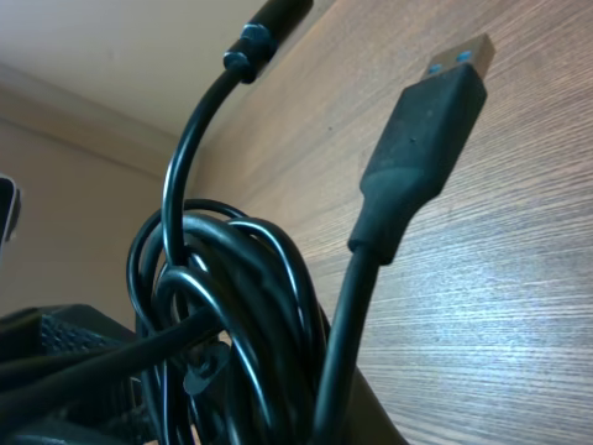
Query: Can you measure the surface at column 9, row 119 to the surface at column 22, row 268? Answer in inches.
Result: 11.6 inches
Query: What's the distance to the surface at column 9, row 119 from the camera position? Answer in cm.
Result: 80.4 centimeters
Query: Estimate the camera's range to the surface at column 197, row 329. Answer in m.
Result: 0.097 meters
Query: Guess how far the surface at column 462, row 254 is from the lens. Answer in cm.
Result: 24.8 centimeters
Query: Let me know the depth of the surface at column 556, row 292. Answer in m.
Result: 0.193 meters
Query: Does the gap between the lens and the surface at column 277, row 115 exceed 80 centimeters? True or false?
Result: False
